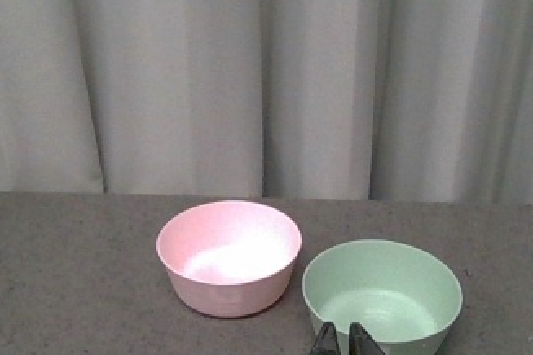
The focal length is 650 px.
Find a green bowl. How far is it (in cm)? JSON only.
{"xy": [385, 285], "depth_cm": 53.9}
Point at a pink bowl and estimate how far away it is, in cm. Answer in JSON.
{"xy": [229, 253], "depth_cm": 59.0}
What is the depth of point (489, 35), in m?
0.608
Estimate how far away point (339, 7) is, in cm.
58.7
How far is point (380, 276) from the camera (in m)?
0.539
